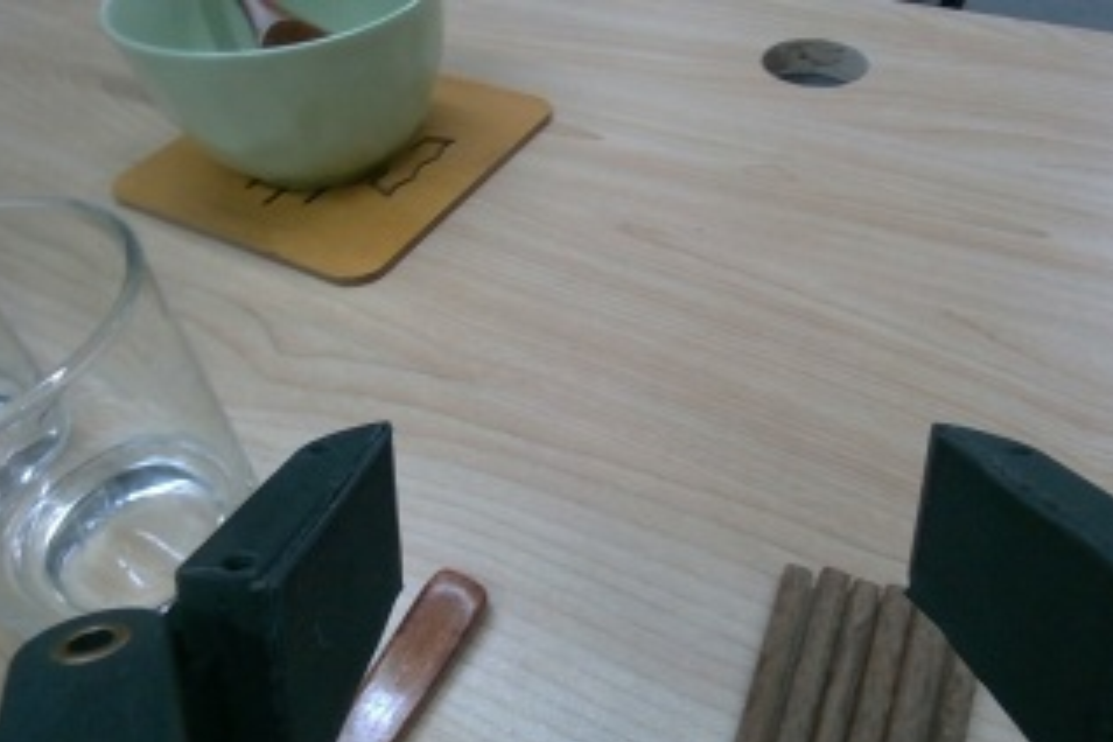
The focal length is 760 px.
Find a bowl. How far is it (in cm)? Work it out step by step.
Pixel: (299, 113)
Endpoints: (148, 94), (428, 94)
Apparent size = 428 - 148 = 280 px
Real size ≈ 9.6 cm
Depth = focal length * real size / apparent size = 760 * 9.6 / 280 = 26.1 cm
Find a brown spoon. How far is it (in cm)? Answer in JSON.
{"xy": [449, 603], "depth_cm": 18.1}
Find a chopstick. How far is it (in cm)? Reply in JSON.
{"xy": [852, 733], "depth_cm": 16.0}
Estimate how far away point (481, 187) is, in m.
0.30
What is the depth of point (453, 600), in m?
0.18
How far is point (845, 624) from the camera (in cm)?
17.5
